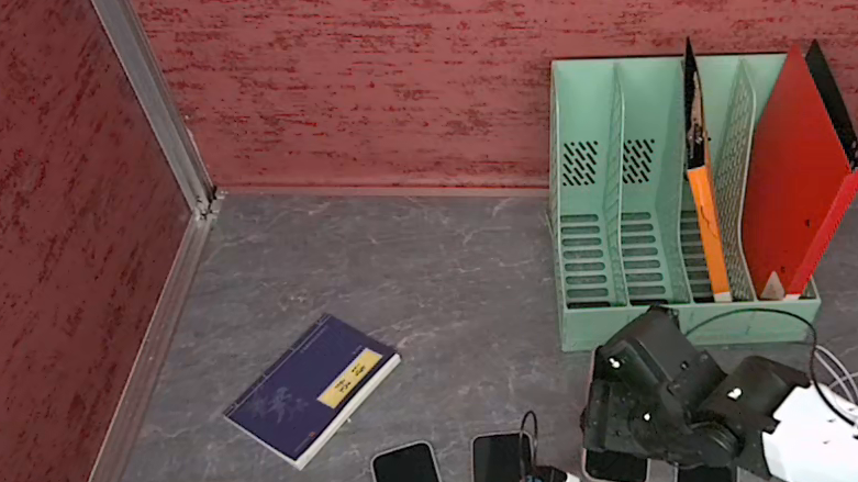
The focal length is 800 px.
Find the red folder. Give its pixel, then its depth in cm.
(793, 170), 99.9 cm
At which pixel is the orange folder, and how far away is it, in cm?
(694, 115), 90.1 cm
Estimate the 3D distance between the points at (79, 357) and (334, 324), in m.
0.30
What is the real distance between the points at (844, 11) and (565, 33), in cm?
36.0
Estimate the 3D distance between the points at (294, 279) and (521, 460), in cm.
42.9
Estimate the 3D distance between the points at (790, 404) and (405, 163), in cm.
81.3
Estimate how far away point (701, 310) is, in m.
1.00
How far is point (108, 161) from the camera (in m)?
1.02
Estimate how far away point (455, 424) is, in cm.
98.6
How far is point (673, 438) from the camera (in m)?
0.67
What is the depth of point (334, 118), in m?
1.17
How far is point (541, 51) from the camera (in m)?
1.07
